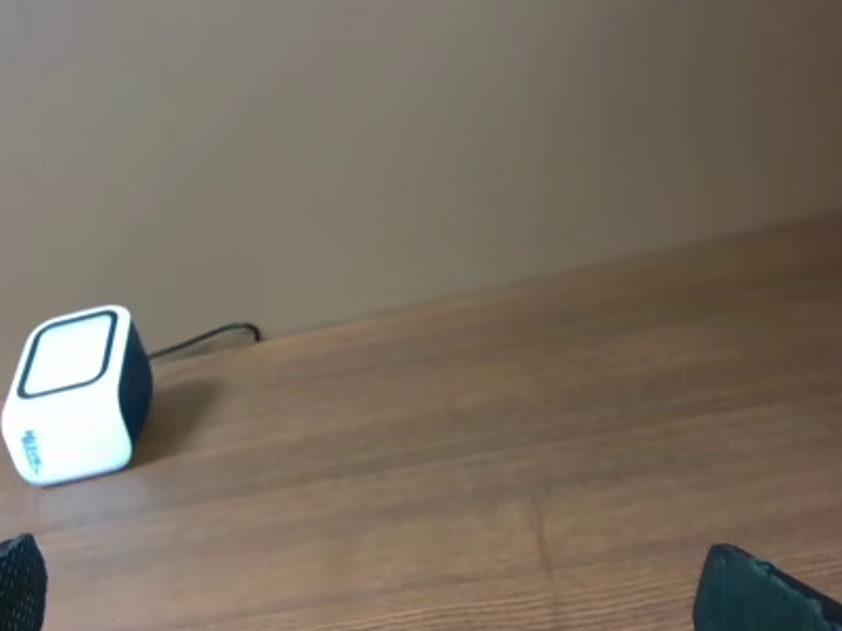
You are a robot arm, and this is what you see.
Operator: Should the end effector go left or right so it's aligned with the white barcode scanner?
Robot: Going by the photo, left.
Operator: How far in the gripper's pointing direction does the white barcode scanner lie beyond the fingertips (inches)?
Robot: Approx. 13.6 inches.
